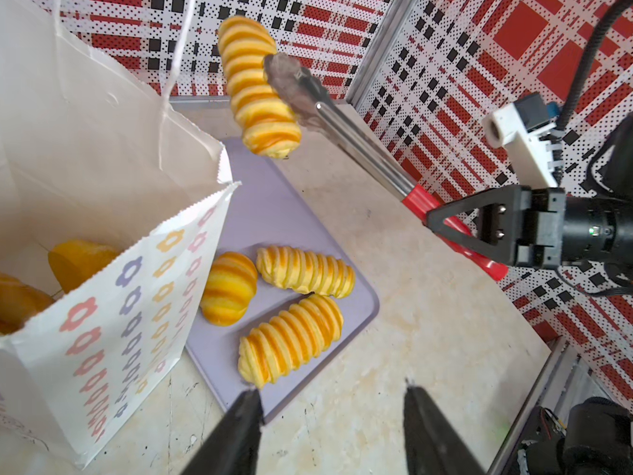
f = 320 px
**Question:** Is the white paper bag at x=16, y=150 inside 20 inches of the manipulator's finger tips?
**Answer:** Yes

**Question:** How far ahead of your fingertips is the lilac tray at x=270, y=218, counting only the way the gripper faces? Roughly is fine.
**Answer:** 40 centimeters

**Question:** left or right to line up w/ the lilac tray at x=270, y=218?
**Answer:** Left

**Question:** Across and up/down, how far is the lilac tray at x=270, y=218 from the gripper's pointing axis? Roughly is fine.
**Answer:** 9 centimeters left / 14 centimeters down

